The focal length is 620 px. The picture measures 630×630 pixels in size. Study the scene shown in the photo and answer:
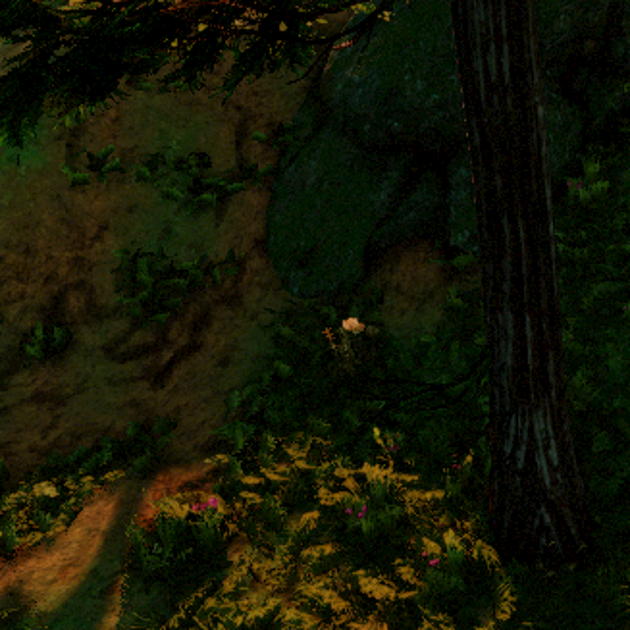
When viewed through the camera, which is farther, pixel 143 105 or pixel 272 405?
pixel 143 105

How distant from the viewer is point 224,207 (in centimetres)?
863

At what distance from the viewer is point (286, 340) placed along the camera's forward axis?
7192 millimetres

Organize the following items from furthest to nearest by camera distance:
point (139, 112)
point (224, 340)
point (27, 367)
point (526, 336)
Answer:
point (139, 112), point (27, 367), point (224, 340), point (526, 336)

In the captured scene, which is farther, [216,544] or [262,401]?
[262,401]

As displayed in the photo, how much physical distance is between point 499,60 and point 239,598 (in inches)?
155

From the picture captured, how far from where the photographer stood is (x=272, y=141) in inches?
340

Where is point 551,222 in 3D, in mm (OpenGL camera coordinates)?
(1336, 531, -3354)

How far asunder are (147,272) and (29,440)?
2.54 metres

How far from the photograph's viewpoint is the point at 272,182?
858cm

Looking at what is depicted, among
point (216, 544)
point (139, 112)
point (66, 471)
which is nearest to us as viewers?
point (216, 544)

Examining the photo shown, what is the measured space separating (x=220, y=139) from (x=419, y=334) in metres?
4.33

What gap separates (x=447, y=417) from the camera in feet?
18.8

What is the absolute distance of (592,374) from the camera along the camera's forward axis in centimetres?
546

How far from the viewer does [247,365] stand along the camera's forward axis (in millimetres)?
7206

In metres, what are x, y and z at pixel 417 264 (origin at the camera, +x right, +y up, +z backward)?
(1.22, 0.63, -7.22)

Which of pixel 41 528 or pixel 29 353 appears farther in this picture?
pixel 29 353

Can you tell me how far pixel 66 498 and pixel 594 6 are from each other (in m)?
7.28

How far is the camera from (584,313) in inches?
234

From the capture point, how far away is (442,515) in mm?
4924

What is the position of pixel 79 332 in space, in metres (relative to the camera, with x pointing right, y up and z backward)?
(-3.03, -0.15, -8.35)

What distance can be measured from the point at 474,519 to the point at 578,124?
4491mm

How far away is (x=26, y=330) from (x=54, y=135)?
281 centimetres
